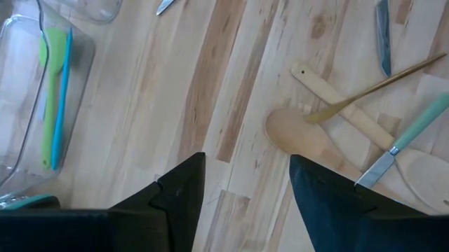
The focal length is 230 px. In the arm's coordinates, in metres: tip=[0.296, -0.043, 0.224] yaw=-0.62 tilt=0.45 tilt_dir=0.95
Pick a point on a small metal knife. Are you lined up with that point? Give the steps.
Small metal knife: at (438, 106)
Going straight down, the gripper lands at: (234, 156)
Gap right in the picture ≈ 0.270 m
Gap up in the picture ≈ 0.065 m
Picture right, in the arm's axes = (cos(yaw), sin(yaw)) = (cos(-0.62), sin(-0.62)) = (0.814, -0.581)
Picture up, in the arm's axes = (-sin(yaw), cos(yaw)) = (0.581, 0.814)
Move = gap right × picture right + gap up × picture up = 0.270 × (0.814, -0.581) + 0.065 × (0.581, 0.814) = (0.258, -0.104) m
Target = tip + move = (0.296, -0.043) + (0.258, -0.104) = (0.554, -0.147) m
Distance to move = √(0.258² + (-0.104)²) = 0.278 m
Lined up (within 0.02 m)? 0.278 ≥ 0.02, so no
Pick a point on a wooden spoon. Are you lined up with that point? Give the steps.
Wooden spoon: at (289, 131)
Going straight down, the gripper lands at: (234, 156)
Gap right in the picture ≈ 0.077 m
Gap up in the picture ≈ 0.034 m
Picture right, in the arm's axes = (cos(yaw), sin(yaw)) = (cos(-0.62), sin(-0.62)) = (0.814, -0.581)
Picture up, in the arm's axes = (-sin(yaw), cos(yaw)) = (0.581, 0.814)
Move = gap right × picture right + gap up × picture up = 0.077 × (0.814, -0.581) + 0.034 × (0.581, 0.814) = (0.082, -0.017) m
Target = tip + move = (0.296, -0.043) + (0.082, -0.017) = (0.378, -0.060) m
Distance to move = √(0.082² + (-0.017)²) = 0.084 m
Lined up (within 0.02 m)? 0.084 ≥ 0.02, so no
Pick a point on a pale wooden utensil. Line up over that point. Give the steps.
Pale wooden utensil: at (423, 168)
Going straight down, the gripper lands at: (234, 156)
Gap right in the picture ≈ 0.264 m
Gap up in the picture ≈ -0.018 m
Picture right, in the arm's axes = (cos(yaw), sin(yaw)) = (cos(-0.62), sin(-0.62)) = (0.814, -0.581)
Picture up, in the arm's axes = (-sin(yaw), cos(yaw)) = (0.581, 0.814)
Move = gap right × picture right + gap up × picture up = 0.264 × (0.814, -0.581) + (-0.018) × (0.581, 0.814) = (0.204, -0.168) m
Target = tip + move = (0.296, -0.043) + (0.204, -0.168) = (0.500, -0.211) m
Distance to move = √(0.204² + (-0.168)²) = 0.264 m
Lined up already (within 0.02 m)? 0.264 ≥ 0.02, so no
